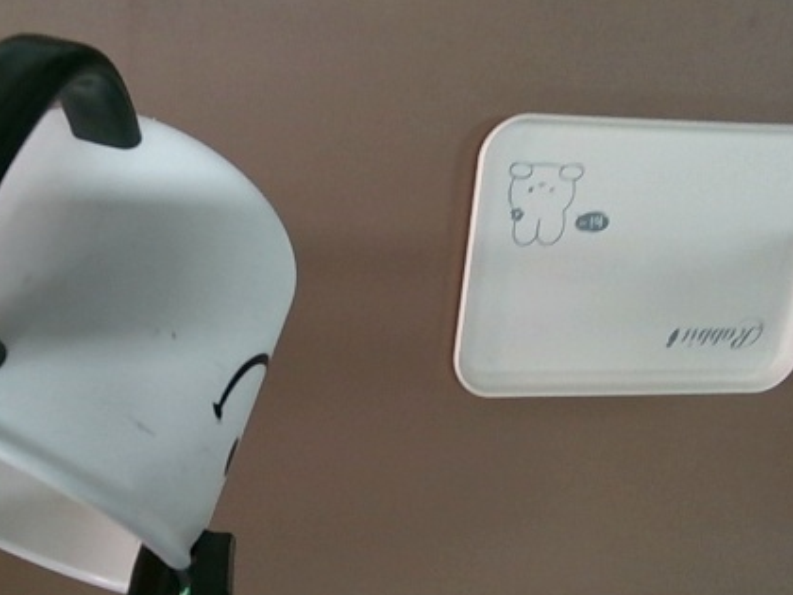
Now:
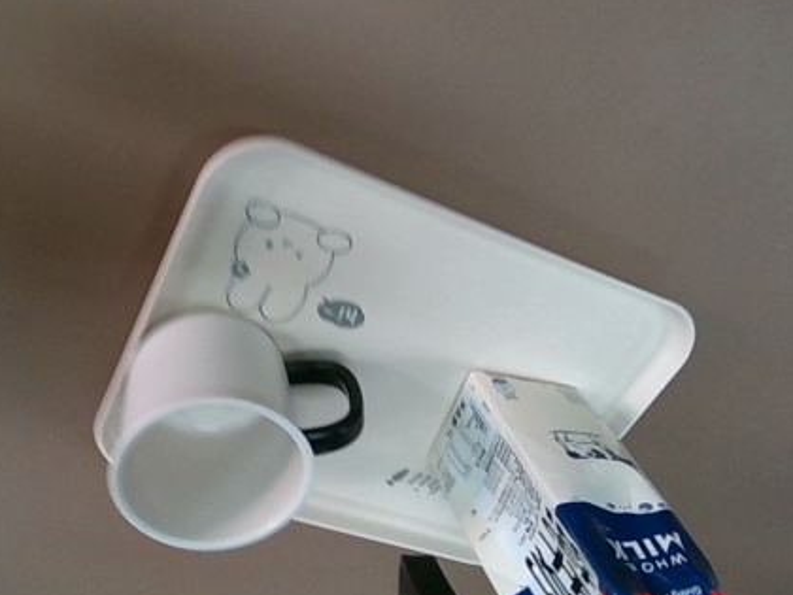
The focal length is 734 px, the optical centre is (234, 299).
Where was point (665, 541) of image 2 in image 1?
out of view
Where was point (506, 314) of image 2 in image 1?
[703, 181]
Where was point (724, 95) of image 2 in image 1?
out of view
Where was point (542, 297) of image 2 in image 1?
[723, 160]
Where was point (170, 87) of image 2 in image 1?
[443, 109]
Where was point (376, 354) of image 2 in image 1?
[621, 244]
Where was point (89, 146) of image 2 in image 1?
[403, 164]
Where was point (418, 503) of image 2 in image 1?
[694, 355]
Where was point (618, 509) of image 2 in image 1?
out of view
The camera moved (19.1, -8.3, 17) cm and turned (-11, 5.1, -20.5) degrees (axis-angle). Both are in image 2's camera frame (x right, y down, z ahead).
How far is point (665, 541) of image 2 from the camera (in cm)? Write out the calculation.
Match in image 1: out of view, so can't triangulate
Estimated depth: about 31.9 cm
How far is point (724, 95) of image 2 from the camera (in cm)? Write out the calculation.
Match in image 1: out of view, so can't triangulate
Estimated depth: about 36.0 cm
